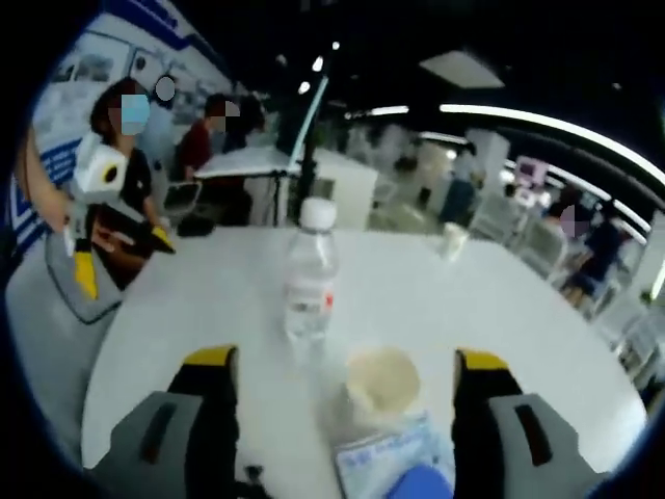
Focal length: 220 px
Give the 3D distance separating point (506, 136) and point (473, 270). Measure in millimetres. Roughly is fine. about 5371 mm
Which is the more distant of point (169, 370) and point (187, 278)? point (187, 278)
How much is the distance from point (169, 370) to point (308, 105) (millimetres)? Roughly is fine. about 591 mm
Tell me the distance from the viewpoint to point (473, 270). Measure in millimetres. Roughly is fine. about 535 mm
